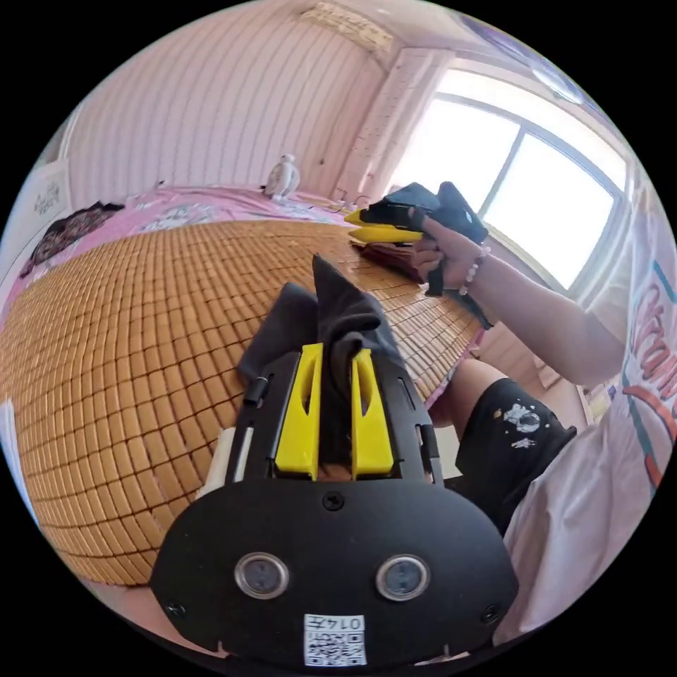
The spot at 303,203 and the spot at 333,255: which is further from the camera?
the spot at 303,203

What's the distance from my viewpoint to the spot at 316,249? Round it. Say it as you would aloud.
fifty-five centimetres

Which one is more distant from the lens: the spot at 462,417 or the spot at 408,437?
the spot at 462,417

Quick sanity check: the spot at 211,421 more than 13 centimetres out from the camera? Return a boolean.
true

